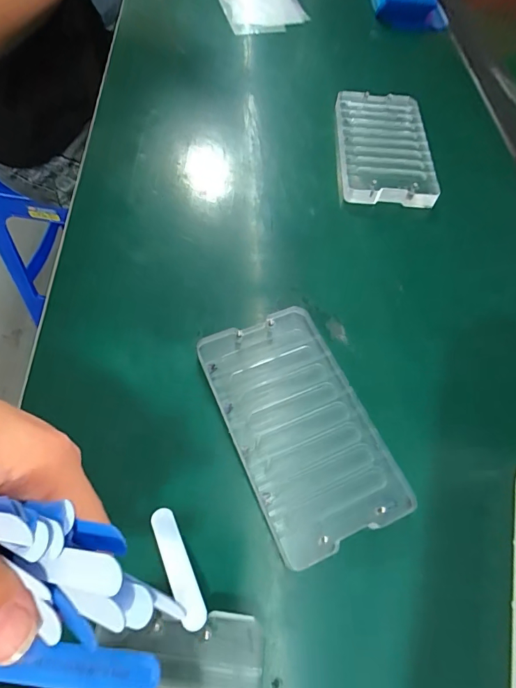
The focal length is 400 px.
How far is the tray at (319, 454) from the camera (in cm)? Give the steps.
Opposite edges: (225, 329), (336, 552)
True size ~ 13.0 cm
Size in pixels = sqrt((336 - 225)**2 + (552 - 329)**2) = 249 px
Depth = focal length * true size / size in pixels = 400 * 13.0 / 249 = 20.9 cm
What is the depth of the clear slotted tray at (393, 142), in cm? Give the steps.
Opposite edges: (389, 93), (389, 204)
True size ~ 8.9 cm
Size in pixels = 204 - 93 = 111 px
Depth = focal length * true size / size in pixels = 400 * 8.9 / 111 = 32.1 cm
